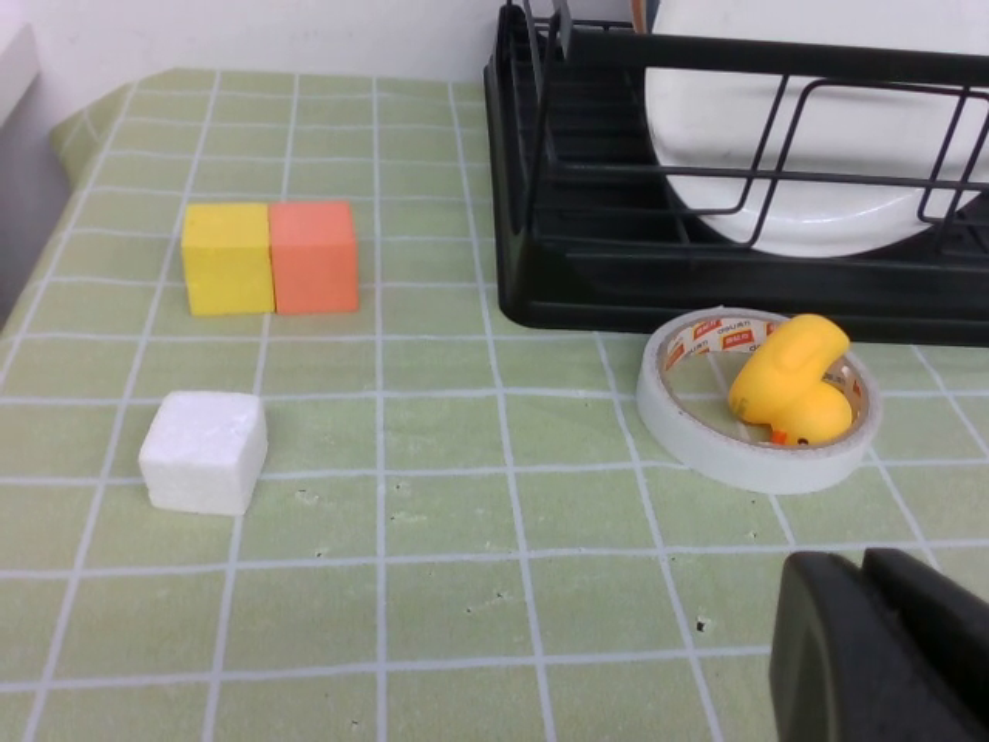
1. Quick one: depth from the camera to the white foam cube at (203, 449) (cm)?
32.8 cm
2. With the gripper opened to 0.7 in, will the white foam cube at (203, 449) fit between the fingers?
no
